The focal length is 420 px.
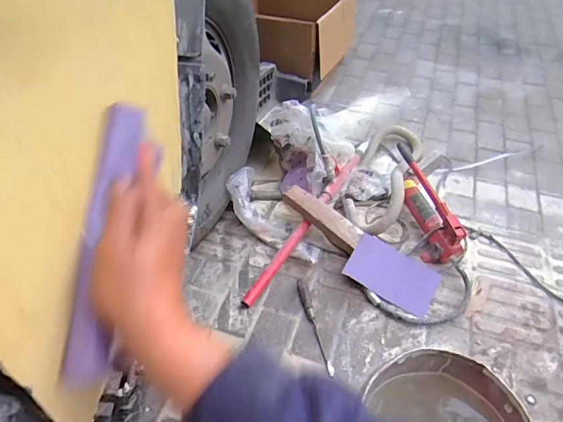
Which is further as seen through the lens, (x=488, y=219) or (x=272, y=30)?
(x=272, y=30)

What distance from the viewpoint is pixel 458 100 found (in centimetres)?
179.1

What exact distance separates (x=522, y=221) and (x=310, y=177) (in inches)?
26.24

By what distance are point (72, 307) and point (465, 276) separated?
0.994 m

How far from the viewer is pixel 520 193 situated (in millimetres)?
1349

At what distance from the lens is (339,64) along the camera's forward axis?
6.640 ft

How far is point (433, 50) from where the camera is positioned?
2166 mm

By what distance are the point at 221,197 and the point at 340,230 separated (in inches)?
13.70

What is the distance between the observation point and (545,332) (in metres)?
0.985

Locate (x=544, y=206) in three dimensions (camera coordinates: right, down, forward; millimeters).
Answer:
(835, -15, 1305)

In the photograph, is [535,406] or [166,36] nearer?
[166,36]

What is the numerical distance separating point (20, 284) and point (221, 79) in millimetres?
830

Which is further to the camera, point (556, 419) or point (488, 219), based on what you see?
point (488, 219)

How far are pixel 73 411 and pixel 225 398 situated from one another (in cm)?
15.8

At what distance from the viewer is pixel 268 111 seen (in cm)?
171.0

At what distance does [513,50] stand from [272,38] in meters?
1.294

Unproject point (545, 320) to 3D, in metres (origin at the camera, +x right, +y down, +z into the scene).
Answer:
(0.649, 0.270, 1.009)

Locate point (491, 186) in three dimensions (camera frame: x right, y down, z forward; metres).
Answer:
(0.699, -0.081, 1.374)

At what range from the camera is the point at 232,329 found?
1.010m

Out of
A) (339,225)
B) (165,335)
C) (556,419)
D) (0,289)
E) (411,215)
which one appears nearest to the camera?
(0,289)

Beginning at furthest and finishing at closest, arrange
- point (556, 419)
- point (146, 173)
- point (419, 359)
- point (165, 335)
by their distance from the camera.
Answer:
point (556, 419)
point (419, 359)
point (146, 173)
point (165, 335)

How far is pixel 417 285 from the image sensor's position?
1076 mm

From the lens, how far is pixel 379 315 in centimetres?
102.3
